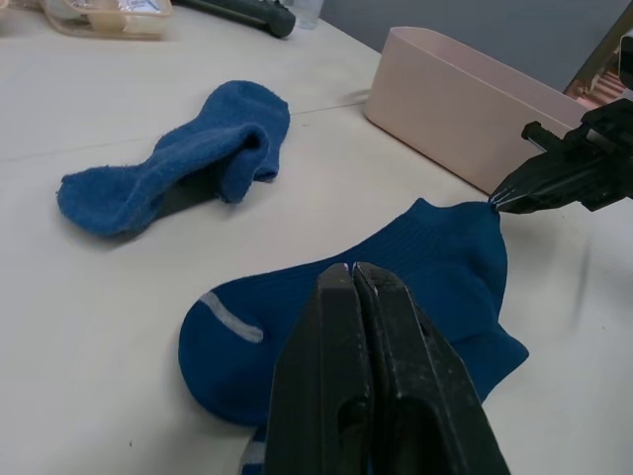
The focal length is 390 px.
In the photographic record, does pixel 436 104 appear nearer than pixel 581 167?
No

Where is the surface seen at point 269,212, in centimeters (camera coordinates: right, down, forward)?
(-3.2, -1.6, 27.5)

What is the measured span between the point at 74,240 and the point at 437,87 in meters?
0.350

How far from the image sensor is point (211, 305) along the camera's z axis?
18.9cm

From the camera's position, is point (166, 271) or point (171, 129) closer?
point (166, 271)

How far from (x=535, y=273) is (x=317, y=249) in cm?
20.0

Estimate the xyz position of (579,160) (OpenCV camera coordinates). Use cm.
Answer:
(17.7, -5.0, 25.7)

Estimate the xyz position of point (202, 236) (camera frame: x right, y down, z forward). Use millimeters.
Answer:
(-68, 0, 236)

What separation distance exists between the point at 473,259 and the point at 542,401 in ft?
0.300

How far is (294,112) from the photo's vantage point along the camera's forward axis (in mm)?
418

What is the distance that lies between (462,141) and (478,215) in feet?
0.629

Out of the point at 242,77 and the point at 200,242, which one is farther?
the point at 242,77

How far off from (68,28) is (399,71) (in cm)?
33.1

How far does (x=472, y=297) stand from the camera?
0.698 ft

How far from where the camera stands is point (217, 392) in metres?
0.160

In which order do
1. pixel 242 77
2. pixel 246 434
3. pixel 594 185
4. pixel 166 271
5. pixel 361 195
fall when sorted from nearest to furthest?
pixel 246 434, pixel 166 271, pixel 594 185, pixel 361 195, pixel 242 77

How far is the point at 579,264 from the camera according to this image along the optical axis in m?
0.370

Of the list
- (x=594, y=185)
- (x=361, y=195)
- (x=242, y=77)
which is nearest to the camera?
(x=594, y=185)

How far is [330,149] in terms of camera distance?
1.245 ft

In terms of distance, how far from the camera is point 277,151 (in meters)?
0.329

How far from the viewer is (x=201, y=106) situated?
0.359 m

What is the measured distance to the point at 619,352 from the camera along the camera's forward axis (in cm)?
28.5

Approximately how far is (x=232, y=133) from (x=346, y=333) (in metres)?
0.183
